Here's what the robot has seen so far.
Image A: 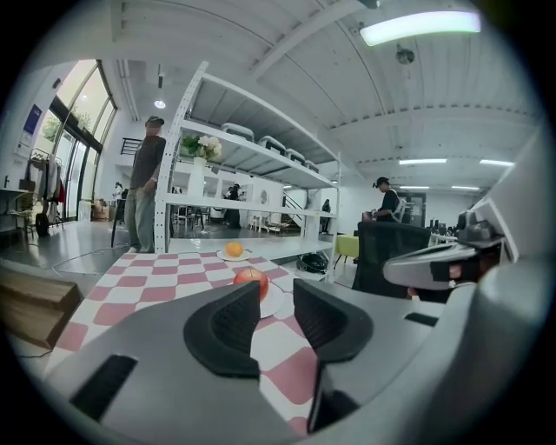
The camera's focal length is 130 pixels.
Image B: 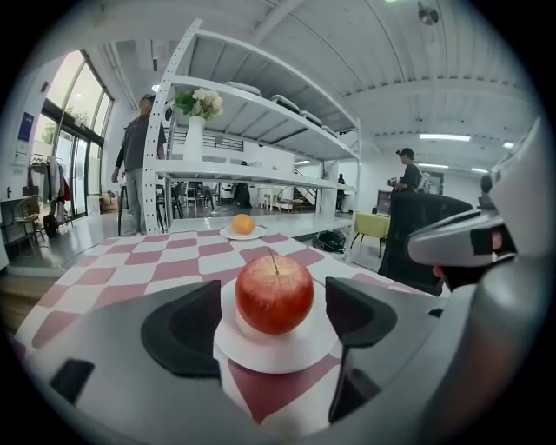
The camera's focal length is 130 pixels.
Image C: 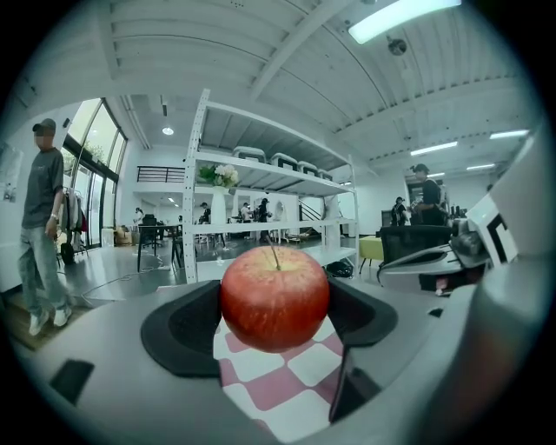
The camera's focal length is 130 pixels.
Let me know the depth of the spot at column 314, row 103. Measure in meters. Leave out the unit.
1.7
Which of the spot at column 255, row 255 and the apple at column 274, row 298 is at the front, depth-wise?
apple at column 274, row 298
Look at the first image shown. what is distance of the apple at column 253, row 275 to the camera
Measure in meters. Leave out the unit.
0.3
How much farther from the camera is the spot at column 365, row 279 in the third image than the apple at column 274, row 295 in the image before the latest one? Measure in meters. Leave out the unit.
1.9
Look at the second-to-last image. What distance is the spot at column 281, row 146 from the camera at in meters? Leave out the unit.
1.4
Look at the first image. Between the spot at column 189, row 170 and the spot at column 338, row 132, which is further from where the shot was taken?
spot at column 189, row 170
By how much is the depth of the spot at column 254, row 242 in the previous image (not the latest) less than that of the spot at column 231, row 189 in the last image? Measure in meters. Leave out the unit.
1.0
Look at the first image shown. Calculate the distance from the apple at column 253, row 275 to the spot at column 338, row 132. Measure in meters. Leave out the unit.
3.2
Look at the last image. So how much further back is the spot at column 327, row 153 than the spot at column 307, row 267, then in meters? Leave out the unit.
1.4
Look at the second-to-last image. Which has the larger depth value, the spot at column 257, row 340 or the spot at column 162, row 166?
spot at column 162, row 166
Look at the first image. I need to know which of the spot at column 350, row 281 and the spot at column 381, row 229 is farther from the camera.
spot at column 350, row 281
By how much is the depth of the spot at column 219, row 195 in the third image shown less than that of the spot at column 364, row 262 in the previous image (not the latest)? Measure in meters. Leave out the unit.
1.1
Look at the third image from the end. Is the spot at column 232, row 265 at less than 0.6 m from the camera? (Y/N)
Y
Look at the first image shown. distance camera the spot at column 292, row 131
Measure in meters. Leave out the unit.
1.2
